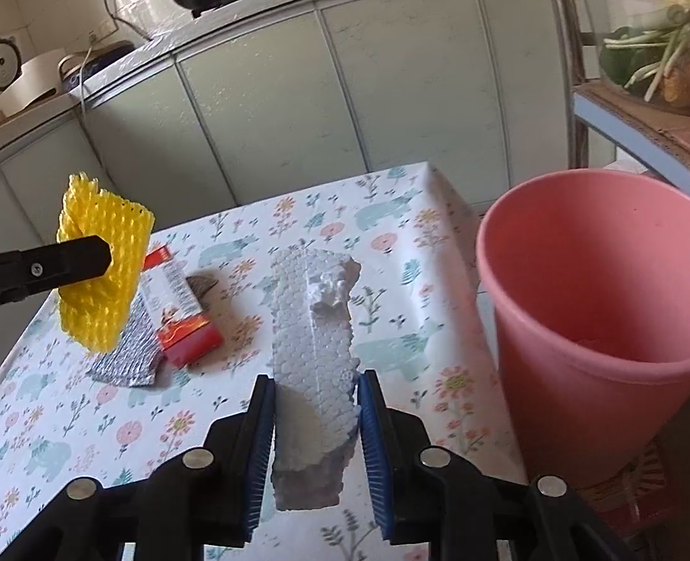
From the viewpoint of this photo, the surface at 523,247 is 12.4in away.
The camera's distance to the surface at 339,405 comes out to 4.5in.
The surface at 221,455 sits 3.1in from the camera.
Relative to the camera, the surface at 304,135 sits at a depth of 39.1in.
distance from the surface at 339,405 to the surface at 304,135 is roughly 38.6in
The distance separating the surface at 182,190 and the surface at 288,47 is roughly 21.0in.
